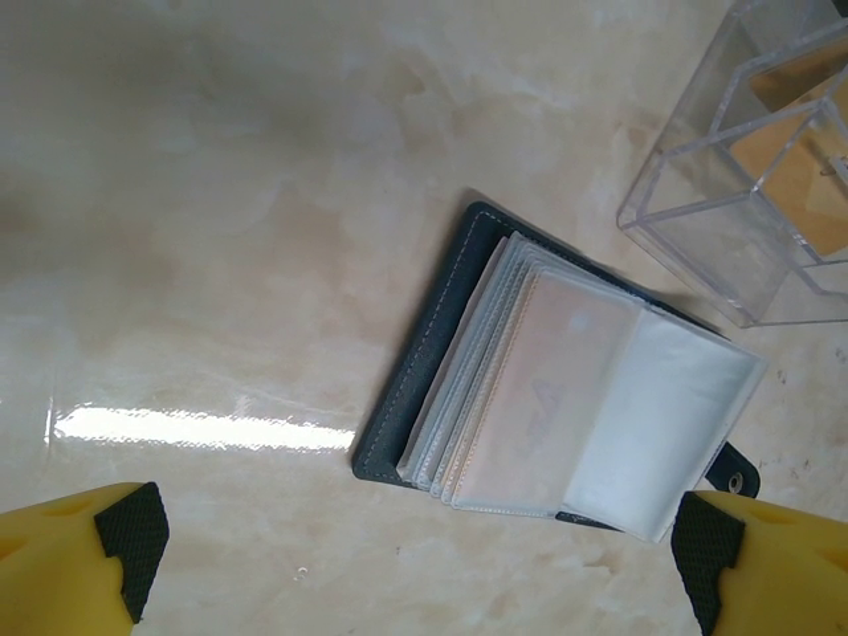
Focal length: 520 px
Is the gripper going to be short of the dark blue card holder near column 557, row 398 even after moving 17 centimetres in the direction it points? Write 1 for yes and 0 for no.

0

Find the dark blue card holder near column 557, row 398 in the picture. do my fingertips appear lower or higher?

lower

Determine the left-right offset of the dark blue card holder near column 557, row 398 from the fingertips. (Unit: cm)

5.2 to the right

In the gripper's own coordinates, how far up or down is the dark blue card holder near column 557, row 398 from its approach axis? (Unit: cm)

4.1 down

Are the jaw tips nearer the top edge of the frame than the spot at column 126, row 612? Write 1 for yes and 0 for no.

1

